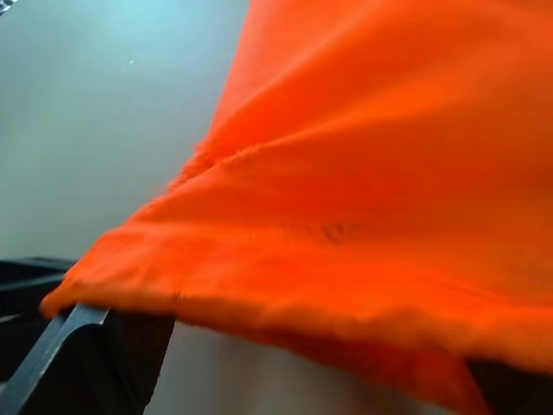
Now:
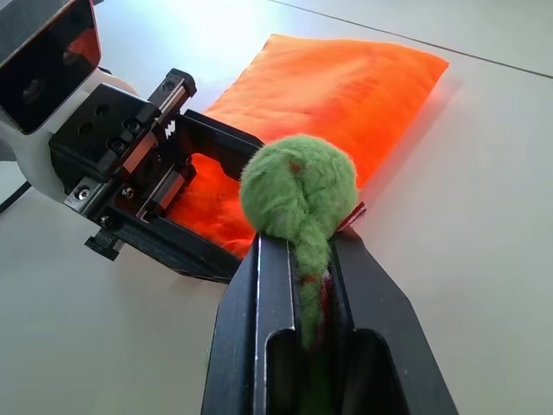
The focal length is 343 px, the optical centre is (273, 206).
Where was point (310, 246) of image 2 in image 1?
moved
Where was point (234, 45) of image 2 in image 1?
out of view
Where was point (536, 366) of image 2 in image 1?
out of view
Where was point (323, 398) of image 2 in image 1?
moved
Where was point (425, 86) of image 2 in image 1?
out of view
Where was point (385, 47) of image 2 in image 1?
out of view
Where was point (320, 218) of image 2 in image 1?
moved
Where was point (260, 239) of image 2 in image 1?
on the gripper
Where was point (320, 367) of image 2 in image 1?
moved
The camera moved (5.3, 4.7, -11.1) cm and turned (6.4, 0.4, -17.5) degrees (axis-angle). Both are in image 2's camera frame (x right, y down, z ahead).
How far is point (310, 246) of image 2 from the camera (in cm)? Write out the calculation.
Match in image 1: it moved, so can't triangulate
Estimated depth ≈ 7.5 cm
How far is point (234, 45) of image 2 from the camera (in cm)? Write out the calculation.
Match in image 1: out of view, so can't triangulate
Estimated depth ≈ 36.0 cm
